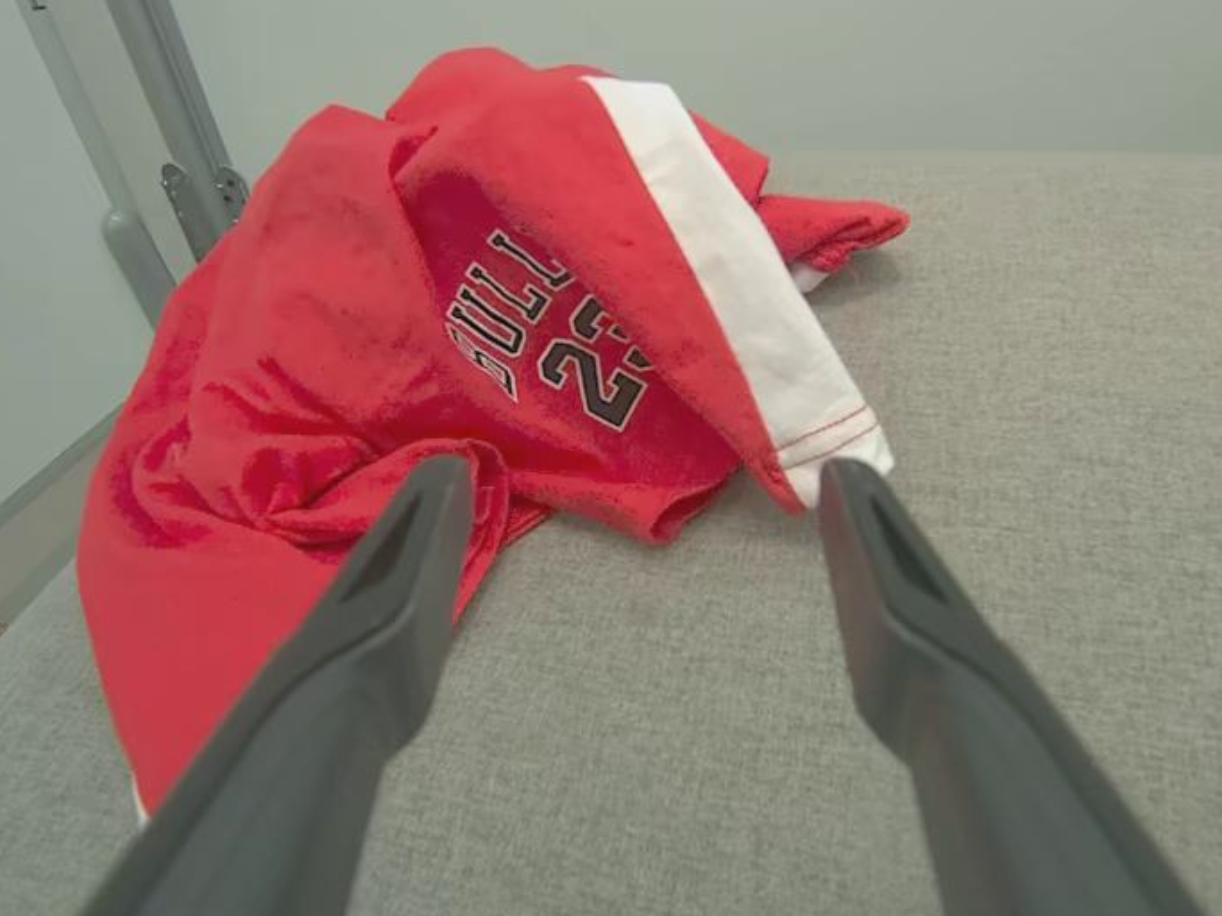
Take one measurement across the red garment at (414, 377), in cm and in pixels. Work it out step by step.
Real span ≈ 25.3 cm
Endpoints: (83, 530), (805, 198)
Span in the image = √((805 - 83)² + (530 - 198)²) = 795 px
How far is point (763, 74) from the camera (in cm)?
71.6
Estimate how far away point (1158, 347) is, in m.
0.270
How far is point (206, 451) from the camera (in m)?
0.249
